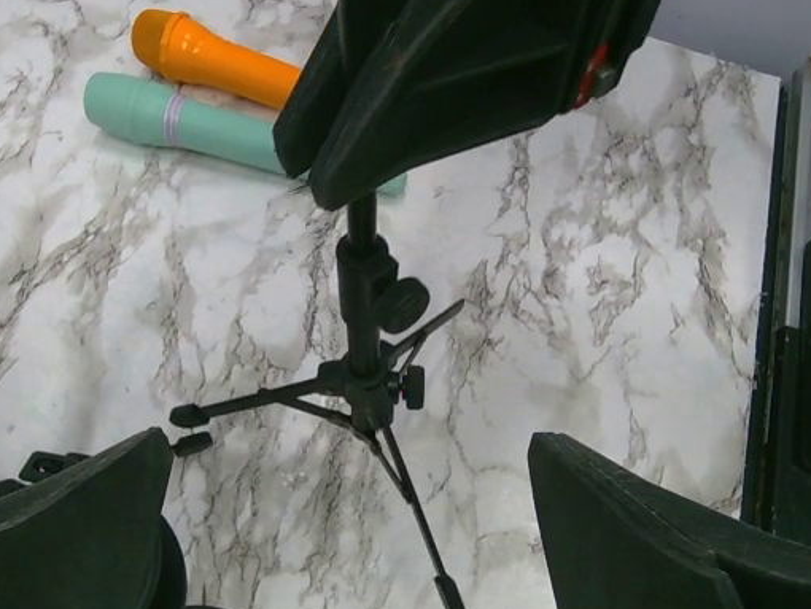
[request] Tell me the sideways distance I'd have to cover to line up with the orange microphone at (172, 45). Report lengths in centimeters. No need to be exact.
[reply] Left 15 cm
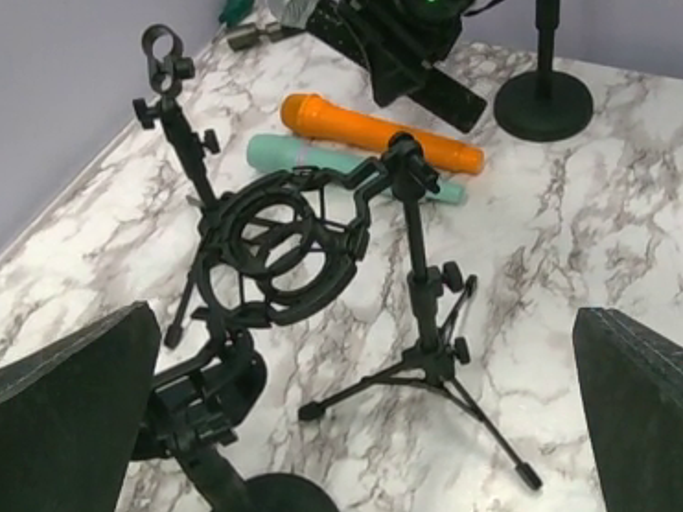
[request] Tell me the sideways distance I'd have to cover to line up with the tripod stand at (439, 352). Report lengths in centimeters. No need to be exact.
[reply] Right 4 cm
